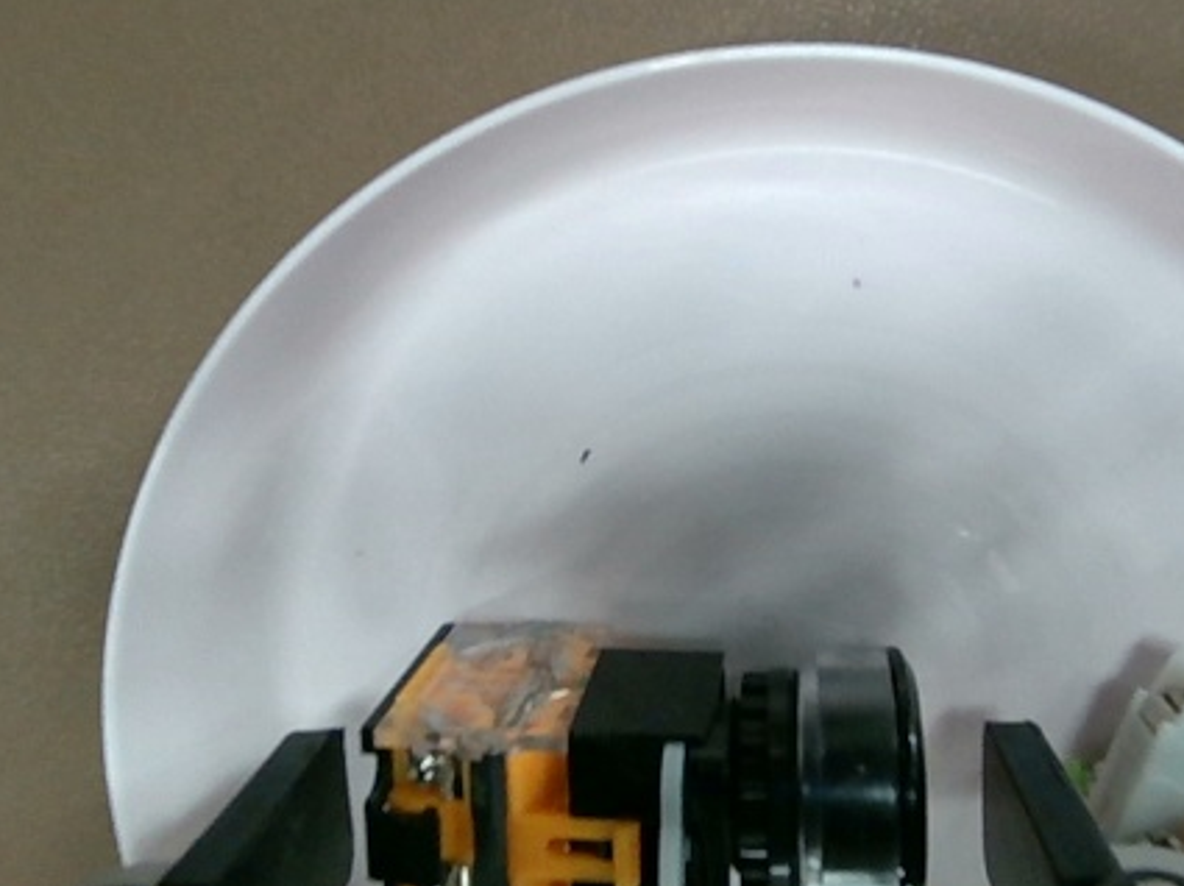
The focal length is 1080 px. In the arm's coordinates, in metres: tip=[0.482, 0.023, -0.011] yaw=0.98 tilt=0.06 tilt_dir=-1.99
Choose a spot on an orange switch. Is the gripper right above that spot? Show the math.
Orange switch: pixel (650, 798)
Where the gripper would land: (664, 745)
Gap right in the picture ≈ 0.003 m
Gap up in the picture ≈ 0.013 m (measured in the arm's xy plane; from this camera angle, the point appears below the landing spot)
Picture right, in the arm's axes = (cos(yaw), sin(yaw)) = (cos(0.98), sin(0.98)) = (0.557, 0.830)
Picture up, in the arm's axes = (-sin(yaw), cos(yaw)) = (-0.830, 0.557)
Move = gap right · picture right + gap up · picture up = 0.003 · (0.557, 0.830) + 0.013 · (-0.830, 0.557) = (-0.009, 0.010) m
Goal = tip + move = (0.482, 0.023) + (-0.009, 0.010) = (0.473, 0.033) m
Length of the move = √((-0.009)² + 0.010²) = 0.013 m
Lined up (within 0.02 m)? 0.013 < 0.02, so yes
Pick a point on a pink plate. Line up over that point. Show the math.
Pink plate: pixel (814, 321)
Where the gripper would land: (664, 745)
Gap right in the picture ≈ 0.023 m
Gap up in the picture ≈ 0.065 m
Picture right, in the arm's axes = (cos(yaw), sin(yaw)) = (cos(0.98), sin(0.98)) = (0.557, 0.830)
Picture up, in the arm's axes = (-sin(yaw), cos(yaw)) = (-0.830, 0.557)
Move = gap right · picture right + gap up · picture up = 0.023 · (0.557, 0.830) + 0.065 · (-0.830, 0.557) = (-0.041, 0.055) m
Goal = tip + move = (0.482, 0.023) + (-0.041, 0.055) = (0.441, 0.078) m
Length of the move = √((-0.041)² + 0.055²) = 0.069 m
Lined up before moving (within 0.02 m)? 0.069 ≥ 0.02, so no
